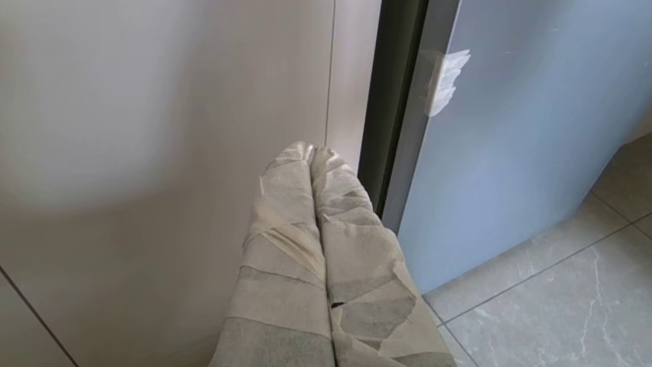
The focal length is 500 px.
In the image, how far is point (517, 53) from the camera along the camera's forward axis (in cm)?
65.4

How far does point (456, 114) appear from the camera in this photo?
0.68 m

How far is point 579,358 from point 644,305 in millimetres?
224

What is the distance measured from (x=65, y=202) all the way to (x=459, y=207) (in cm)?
64.3

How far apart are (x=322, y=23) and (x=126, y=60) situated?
22.3 centimetres

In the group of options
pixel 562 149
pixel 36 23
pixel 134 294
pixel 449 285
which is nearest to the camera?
pixel 36 23

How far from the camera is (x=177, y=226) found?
623 millimetres

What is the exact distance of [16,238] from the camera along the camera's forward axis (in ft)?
1.56

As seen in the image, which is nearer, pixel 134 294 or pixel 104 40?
pixel 104 40

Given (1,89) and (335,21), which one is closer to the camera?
(1,89)

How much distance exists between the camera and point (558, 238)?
4.188ft

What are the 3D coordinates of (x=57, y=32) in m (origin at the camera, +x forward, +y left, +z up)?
(0.375, 0.215, 0.121)

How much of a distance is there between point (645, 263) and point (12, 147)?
133.4 centimetres

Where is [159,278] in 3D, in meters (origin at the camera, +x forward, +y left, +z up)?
(0.673, 0.235, -0.134)

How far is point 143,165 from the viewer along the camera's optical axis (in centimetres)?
52.0

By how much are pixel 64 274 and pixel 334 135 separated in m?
0.39

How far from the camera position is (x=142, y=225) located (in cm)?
58.2

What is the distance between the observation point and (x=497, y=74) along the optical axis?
2.187 ft

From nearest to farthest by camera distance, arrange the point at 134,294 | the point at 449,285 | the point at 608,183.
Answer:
1. the point at 134,294
2. the point at 449,285
3. the point at 608,183

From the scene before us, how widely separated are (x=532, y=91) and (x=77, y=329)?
0.72 metres

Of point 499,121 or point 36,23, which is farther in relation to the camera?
point 499,121

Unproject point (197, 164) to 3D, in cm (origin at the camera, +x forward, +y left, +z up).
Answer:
(57.1, 15.2, 2.2)

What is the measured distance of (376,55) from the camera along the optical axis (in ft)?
2.23
